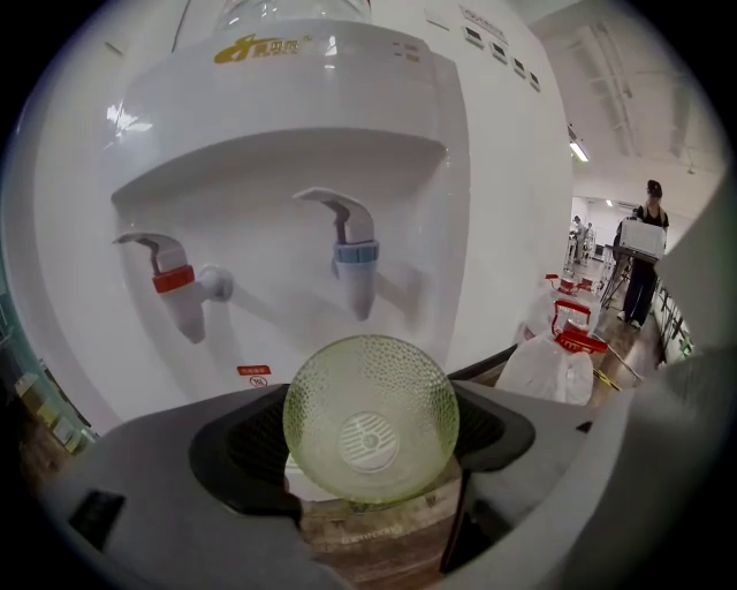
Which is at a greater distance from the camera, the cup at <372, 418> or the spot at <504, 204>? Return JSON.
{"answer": "spot at <504, 204>"}
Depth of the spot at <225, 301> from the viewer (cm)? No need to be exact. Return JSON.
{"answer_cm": 12}
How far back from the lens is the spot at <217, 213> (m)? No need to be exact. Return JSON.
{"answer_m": 0.09}
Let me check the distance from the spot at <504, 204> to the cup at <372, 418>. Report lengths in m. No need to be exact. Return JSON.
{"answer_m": 0.69}
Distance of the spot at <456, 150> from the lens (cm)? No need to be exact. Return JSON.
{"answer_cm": 10}
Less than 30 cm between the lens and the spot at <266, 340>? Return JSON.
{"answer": true}
